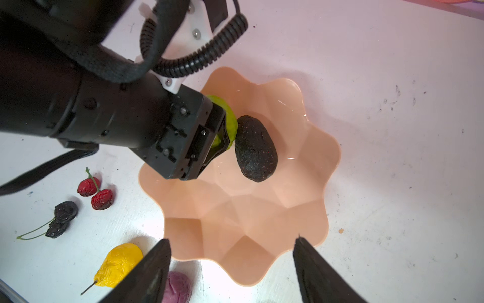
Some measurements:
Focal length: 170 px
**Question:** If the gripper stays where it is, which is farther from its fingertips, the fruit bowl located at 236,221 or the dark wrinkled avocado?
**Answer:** The fruit bowl

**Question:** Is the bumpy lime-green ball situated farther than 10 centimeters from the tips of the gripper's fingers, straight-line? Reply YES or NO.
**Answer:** YES

